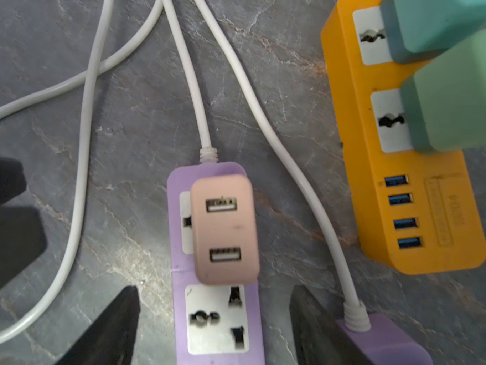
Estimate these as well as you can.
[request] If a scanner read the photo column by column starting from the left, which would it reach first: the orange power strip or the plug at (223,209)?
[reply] the plug
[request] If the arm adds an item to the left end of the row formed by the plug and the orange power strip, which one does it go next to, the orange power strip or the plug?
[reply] the plug
